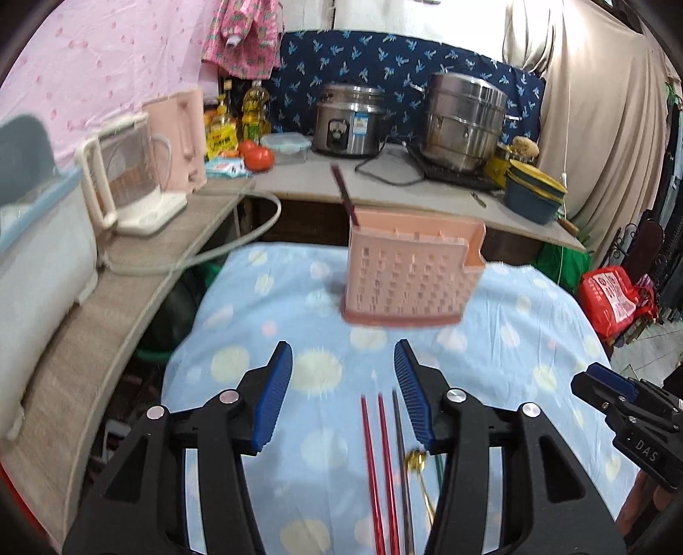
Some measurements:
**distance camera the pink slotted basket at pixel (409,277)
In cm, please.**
around 31.3 cm

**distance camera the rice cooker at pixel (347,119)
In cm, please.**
around 73.4 cm

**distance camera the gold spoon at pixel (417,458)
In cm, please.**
around 21.4 cm

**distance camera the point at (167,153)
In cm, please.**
around 41.9 cm

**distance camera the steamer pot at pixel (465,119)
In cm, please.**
around 61.8 cm

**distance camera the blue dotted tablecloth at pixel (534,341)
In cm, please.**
around 33.9 cm

